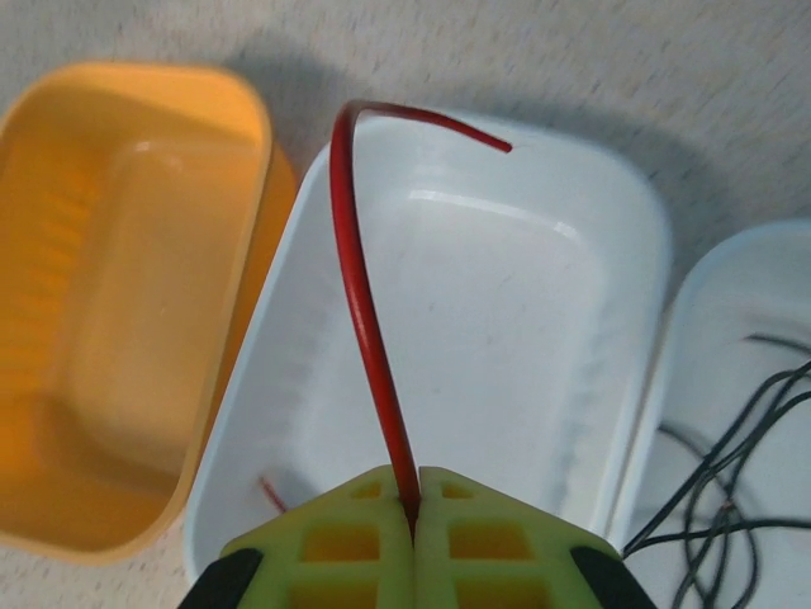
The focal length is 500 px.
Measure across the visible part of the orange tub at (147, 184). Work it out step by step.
Actual size: about 23.6 cm
Opposite edges: (147, 66), (147, 542)
Apparent size = 542 - 66 = 476 px
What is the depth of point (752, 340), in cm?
24.0
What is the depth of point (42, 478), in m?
0.275
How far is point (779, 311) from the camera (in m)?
0.239
